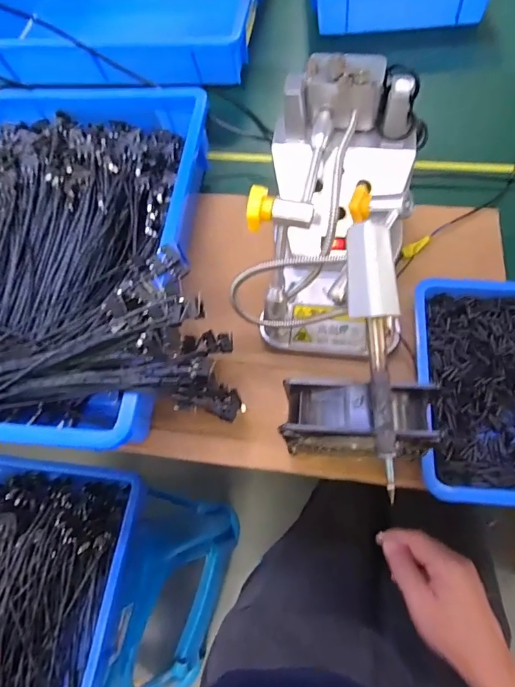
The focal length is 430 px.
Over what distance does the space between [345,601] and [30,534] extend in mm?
415

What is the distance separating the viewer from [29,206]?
513 mm

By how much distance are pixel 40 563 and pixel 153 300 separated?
1.404ft

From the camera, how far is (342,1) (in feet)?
1.941

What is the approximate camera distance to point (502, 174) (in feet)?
1.662

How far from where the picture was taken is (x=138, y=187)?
19.37 inches

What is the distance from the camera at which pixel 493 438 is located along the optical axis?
0.391 m

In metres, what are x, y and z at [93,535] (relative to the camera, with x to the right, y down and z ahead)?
(-0.218, 0.256, 0.639)

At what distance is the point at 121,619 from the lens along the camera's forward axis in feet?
2.176

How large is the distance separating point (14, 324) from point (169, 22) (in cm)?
55.9

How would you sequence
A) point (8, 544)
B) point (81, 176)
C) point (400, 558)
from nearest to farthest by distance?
point (400, 558)
point (81, 176)
point (8, 544)

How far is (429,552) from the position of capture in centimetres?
43.1

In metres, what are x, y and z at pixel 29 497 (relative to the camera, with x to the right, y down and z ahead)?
(-0.324, 0.216, 0.682)

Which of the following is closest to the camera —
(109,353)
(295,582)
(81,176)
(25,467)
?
(109,353)

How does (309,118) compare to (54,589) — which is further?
(54,589)

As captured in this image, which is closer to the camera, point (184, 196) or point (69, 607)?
point (184, 196)

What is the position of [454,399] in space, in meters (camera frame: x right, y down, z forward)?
(0.190, 0.051, 0.397)

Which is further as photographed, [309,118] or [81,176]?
[81,176]

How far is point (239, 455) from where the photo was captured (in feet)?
1.395

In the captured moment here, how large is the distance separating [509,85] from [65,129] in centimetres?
66.8

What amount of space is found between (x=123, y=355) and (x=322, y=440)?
0.192 m

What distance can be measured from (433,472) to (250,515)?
0.815m

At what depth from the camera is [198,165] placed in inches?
20.74
